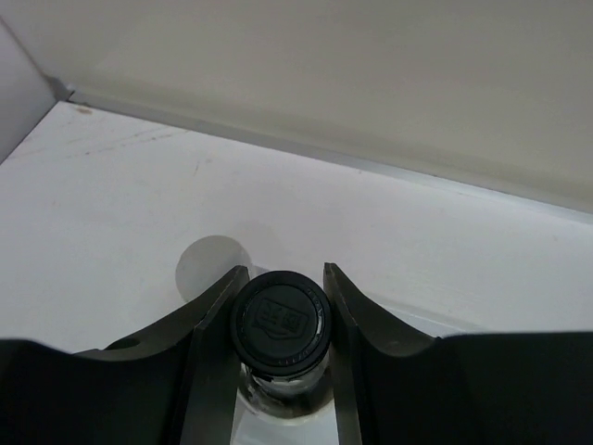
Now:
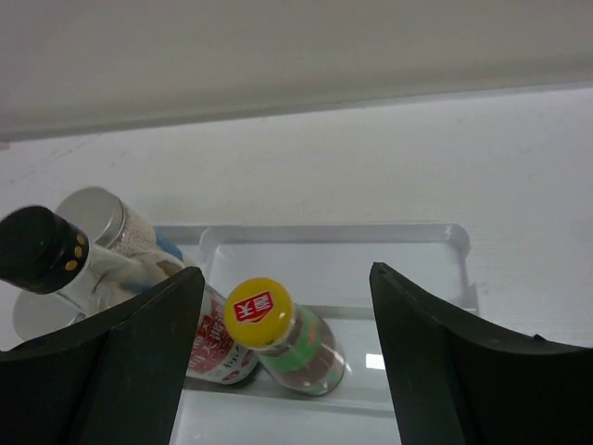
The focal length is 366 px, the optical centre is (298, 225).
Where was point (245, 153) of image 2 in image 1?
[335, 202]
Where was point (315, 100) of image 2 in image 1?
[413, 168]
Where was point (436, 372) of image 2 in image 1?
on the gripper
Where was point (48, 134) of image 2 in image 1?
[132, 112]
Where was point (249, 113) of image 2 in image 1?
[346, 160]
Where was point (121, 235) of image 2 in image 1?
hidden
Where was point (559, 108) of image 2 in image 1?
out of view
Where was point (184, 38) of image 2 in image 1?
[316, 78]
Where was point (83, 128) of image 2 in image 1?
[171, 118]
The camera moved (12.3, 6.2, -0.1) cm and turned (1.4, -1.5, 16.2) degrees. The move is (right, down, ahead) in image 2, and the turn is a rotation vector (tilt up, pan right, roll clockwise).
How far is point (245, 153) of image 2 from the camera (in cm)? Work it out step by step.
Same point in image 1: (335, 202)
Lens distortion: small
With the camera's turn undone = (335, 202) rotated by (-1.4, 1.5, -16.2) degrees = (338, 200)
Disparity in x = 338 − 245 = 93 px
Pixels from centre = 338 − 298 = 40 px
Depth = (focal length × move right − pixels from centre × move ahead) / disparity = (366 × 12.3 − 40 × (-0.1)) / 93 = (4501.8 − (-4)) / 93 = 4505.8 / 93 = 48.4 cm
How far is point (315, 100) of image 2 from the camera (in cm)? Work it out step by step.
Same point in image 1: (413, 168)
Lens distortion: small
With the camera's turn undone = (413, 168) rotated by (-1.4, 1.5, -16.2) degrees = (404, 145)
Disparity in x = 404 − 315 = 89 px
Pixels from centre = 404 − 298 = 106 px
Depth = (focal length × move right − pixels from centre × move ahead) / disparity = (366 × 12.3 − 106 × (-0.1)) / 89 = (4501.8 − (-10.6)) / 89 = 4512.4 / 89 = 50.7 cm
